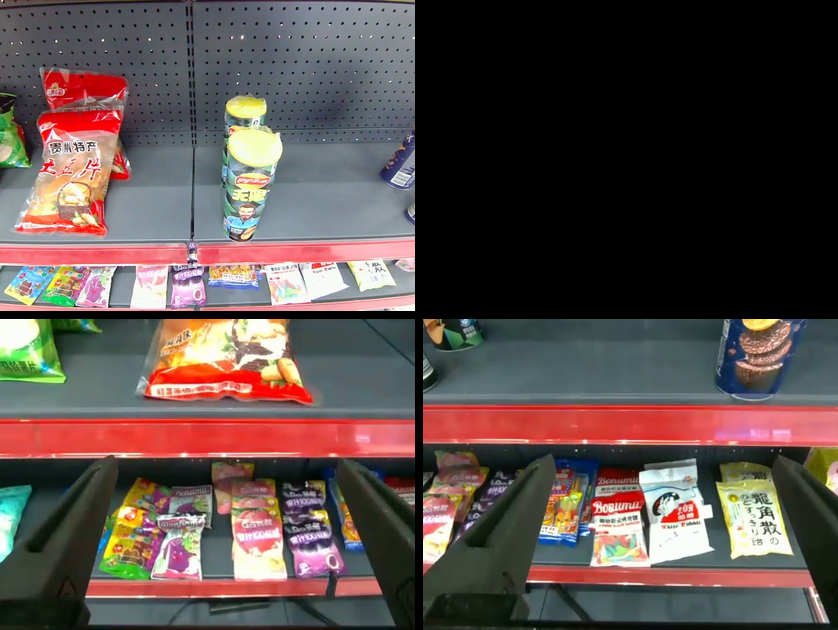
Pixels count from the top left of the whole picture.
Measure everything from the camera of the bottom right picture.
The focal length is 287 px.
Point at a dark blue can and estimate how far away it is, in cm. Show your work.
Pixel: (758, 354)
Edges: (718, 360), (790, 360)
Span in pixels = 790 - 718 = 72 px
Real span: about 6.2 cm
Depth = focal length * real span / span in pixels = 287 * 6.2 / 72 = 24.7 cm
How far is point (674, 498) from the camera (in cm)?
65.3
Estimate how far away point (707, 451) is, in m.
0.743
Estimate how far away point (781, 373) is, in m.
0.258
